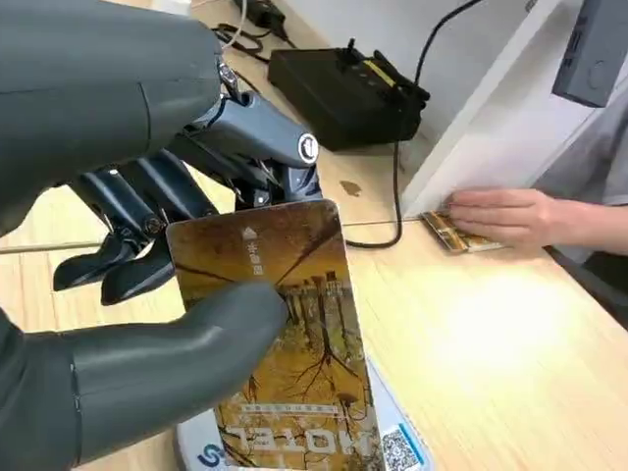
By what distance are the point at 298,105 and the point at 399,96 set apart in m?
0.134

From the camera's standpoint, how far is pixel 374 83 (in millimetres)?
598

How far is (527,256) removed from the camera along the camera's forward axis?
1.843 ft

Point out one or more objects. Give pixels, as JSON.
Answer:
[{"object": "sensor", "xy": [395, 446]}, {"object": "key card", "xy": [312, 339]}]

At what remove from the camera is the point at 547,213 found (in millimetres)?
493

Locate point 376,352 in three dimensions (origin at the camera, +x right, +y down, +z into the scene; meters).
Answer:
(0.050, 0.095, 0.349)

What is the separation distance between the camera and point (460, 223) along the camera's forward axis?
51.3 centimetres

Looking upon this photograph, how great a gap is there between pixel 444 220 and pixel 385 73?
0.747 feet

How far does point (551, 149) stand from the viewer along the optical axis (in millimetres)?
550

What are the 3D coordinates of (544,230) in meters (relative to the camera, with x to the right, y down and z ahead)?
(0.255, -0.006, 0.497)

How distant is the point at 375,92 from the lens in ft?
1.918

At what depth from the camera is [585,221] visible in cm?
51.3

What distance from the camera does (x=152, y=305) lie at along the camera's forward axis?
0.299 meters
